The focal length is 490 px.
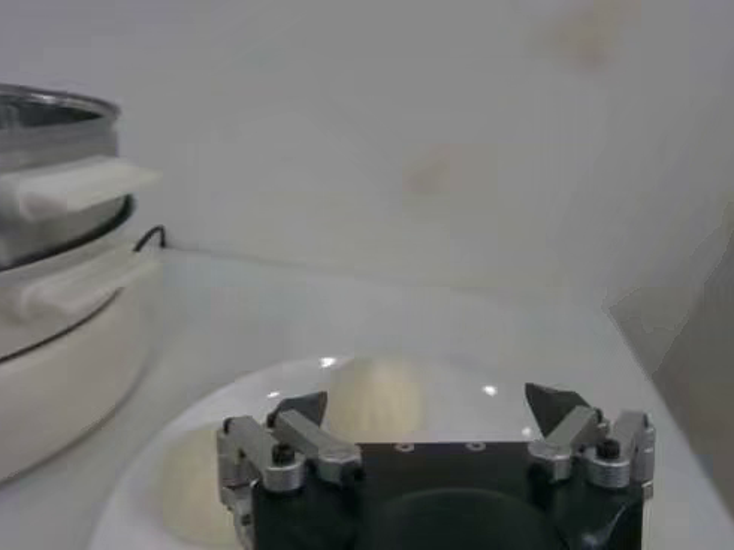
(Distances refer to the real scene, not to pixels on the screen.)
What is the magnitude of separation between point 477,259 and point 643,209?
19.9 centimetres

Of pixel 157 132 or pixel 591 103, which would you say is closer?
pixel 591 103

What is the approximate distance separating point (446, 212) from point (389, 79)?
164 millimetres

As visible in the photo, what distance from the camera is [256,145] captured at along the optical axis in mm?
608

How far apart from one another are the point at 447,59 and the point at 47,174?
39.9 cm

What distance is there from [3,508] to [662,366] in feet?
2.219

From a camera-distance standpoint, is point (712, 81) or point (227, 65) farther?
point (227, 65)

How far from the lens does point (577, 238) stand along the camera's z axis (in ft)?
1.869

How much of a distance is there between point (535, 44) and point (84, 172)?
0.440 metres

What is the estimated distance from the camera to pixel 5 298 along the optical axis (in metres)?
0.286

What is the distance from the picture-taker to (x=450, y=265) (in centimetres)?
61.3

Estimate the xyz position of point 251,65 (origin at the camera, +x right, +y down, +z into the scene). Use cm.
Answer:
(-13.0, -23.9, 57.6)

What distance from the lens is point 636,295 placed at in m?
0.579

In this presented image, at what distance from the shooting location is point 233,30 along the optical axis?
567mm

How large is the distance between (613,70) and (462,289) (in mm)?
297

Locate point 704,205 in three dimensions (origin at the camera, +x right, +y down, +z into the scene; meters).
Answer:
(0.384, -0.079, 0.529)

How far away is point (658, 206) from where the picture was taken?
539 millimetres

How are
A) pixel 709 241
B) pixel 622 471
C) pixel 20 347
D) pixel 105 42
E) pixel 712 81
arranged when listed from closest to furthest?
pixel 622 471 < pixel 20 347 < pixel 712 81 < pixel 709 241 < pixel 105 42

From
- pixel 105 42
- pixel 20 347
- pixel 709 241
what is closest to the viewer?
pixel 20 347

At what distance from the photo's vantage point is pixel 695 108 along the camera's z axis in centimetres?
49.8

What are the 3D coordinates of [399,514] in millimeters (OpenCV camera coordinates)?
(9, 63, 128)

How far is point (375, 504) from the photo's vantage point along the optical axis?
13.5cm

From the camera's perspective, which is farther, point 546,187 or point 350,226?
point 350,226
